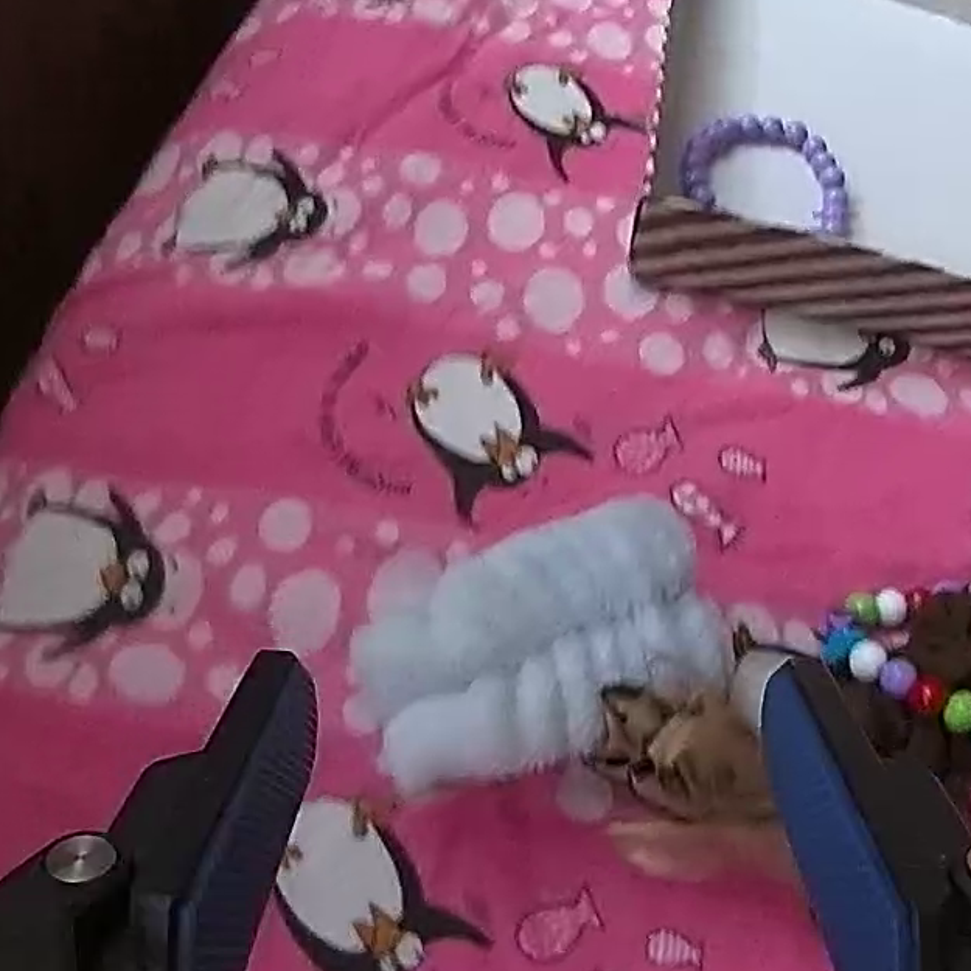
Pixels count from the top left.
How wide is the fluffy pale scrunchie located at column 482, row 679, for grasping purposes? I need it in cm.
4.7
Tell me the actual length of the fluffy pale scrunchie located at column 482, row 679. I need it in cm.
7.2
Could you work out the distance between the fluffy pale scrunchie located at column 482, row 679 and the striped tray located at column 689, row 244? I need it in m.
0.150
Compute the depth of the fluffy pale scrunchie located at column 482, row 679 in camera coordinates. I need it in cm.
18.9
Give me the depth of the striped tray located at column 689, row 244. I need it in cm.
27.7
